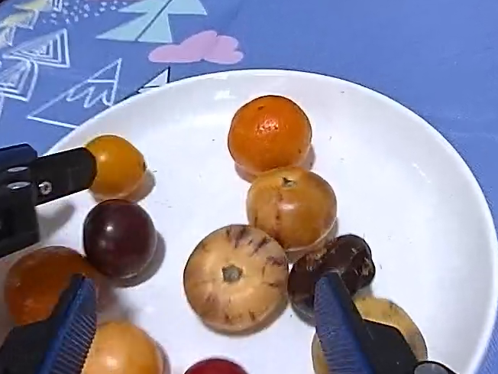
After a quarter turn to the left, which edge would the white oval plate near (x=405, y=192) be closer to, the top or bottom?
top

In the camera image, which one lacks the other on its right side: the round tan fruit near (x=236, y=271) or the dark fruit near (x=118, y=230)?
the round tan fruit

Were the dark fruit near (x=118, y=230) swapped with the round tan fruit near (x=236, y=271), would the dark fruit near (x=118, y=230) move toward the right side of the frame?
yes

